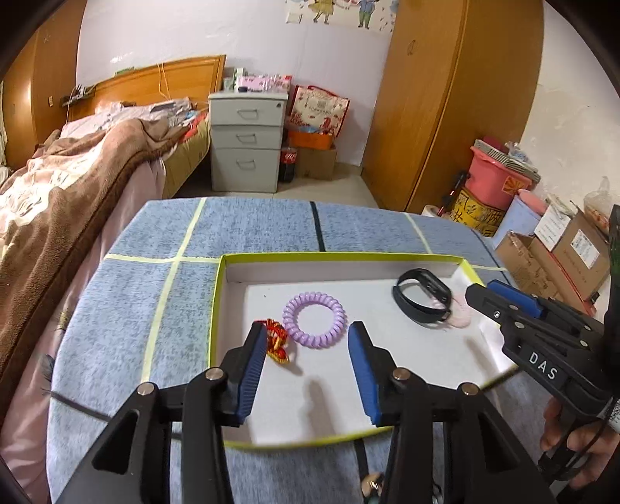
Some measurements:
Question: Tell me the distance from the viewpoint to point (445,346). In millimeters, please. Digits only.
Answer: 193

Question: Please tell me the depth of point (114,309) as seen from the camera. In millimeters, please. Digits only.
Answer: 165

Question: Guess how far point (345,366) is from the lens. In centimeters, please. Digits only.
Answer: 17.1

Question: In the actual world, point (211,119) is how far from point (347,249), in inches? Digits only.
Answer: 43.8

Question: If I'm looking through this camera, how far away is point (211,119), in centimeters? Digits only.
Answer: 95.3

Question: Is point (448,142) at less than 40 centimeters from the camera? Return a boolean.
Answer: False

